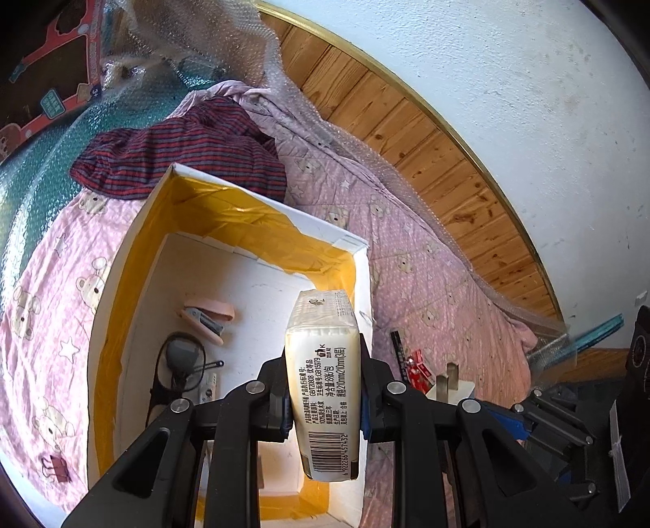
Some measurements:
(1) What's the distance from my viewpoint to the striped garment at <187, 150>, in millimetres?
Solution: Looking through the camera, the striped garment at <187, 150> is about 269 mm away.
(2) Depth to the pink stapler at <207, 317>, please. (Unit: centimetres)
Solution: The distance between the lens and the pink stapler at <207, 317> is 25.1 cm.
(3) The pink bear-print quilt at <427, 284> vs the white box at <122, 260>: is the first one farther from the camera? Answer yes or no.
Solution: Yes.
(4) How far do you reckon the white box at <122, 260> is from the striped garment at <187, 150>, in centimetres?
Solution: The 3D distance between the white box at <122, 260> and the striped garment at <187, 150> comes to 20.1 cm.
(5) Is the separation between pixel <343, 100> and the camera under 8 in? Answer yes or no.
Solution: No.
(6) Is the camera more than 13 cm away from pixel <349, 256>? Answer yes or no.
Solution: Yes.
